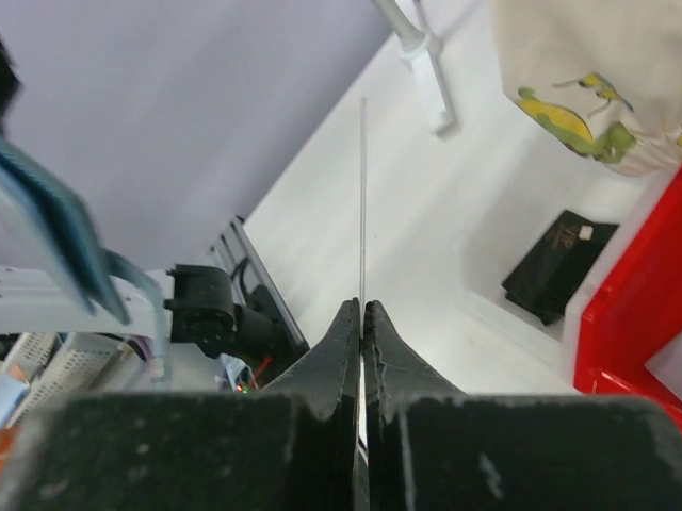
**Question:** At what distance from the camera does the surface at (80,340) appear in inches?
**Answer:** 34.1 in

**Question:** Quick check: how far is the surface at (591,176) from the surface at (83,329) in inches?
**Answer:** 20.2 in

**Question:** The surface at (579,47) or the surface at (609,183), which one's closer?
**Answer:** the surface at (579,47)

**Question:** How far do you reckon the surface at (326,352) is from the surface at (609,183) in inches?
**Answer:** 14.7 in

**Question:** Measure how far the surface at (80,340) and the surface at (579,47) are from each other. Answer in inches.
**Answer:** 36.1 in

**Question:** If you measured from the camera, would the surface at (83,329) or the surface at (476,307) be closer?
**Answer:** the surface at (476,307)

